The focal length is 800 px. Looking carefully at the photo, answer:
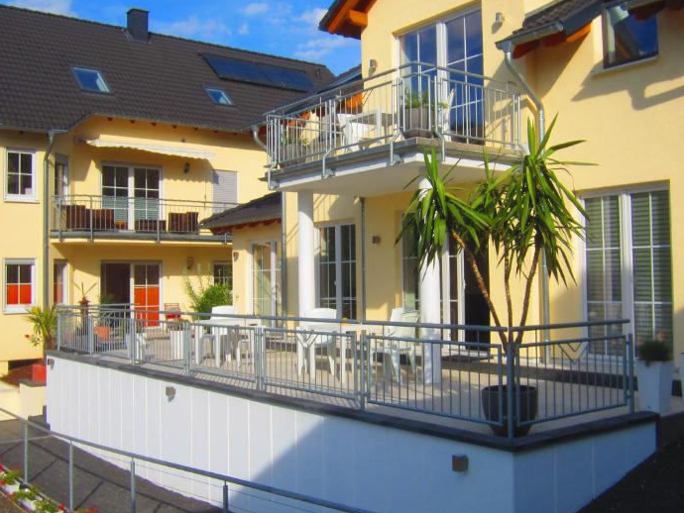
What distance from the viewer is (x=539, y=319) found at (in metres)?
11.7

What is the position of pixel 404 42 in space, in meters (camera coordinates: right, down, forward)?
(1.19, -4.05, 15.06)

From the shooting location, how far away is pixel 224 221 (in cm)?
2037

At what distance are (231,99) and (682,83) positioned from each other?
22.0 meters

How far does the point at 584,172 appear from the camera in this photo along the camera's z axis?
36.6ft

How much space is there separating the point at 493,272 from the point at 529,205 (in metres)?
5.09

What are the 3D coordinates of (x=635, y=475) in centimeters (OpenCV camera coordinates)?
(286, 213, 772)

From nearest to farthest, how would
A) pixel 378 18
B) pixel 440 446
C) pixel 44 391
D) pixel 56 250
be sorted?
pixel 440 446 → pixel 378 18 → pixel 44 391 → pixel 56 250

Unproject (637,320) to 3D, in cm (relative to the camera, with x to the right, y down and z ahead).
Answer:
(395, 85, 1055)

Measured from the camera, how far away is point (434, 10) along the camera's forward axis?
46.2 ft

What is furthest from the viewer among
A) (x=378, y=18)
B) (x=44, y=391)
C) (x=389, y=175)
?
(x=44, y=391)

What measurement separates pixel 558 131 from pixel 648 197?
1808 millimetres

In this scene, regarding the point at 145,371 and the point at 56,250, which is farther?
the point at 56,250

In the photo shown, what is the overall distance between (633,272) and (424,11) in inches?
251

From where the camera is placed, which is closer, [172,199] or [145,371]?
[145,371]

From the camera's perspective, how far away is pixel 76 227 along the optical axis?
2444 centimetres

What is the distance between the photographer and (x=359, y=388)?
8690 millimetres

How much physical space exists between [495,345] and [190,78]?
25.1 m

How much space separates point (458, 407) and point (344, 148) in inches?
214

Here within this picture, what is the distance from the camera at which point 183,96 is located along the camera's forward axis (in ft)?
93.4

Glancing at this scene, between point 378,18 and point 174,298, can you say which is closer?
point 378,18

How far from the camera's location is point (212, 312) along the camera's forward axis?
44.0 feet

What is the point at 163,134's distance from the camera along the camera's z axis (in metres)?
27.5
